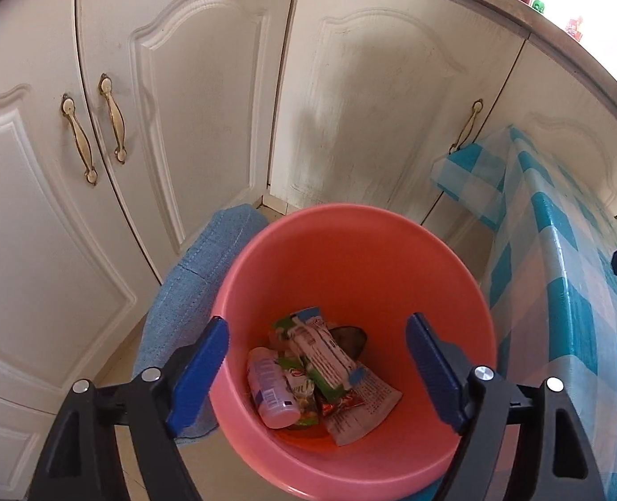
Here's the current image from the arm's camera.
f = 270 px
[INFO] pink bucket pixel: (432, 285)
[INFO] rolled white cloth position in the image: No rolled white cloth in view.
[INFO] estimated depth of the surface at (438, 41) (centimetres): 31.3
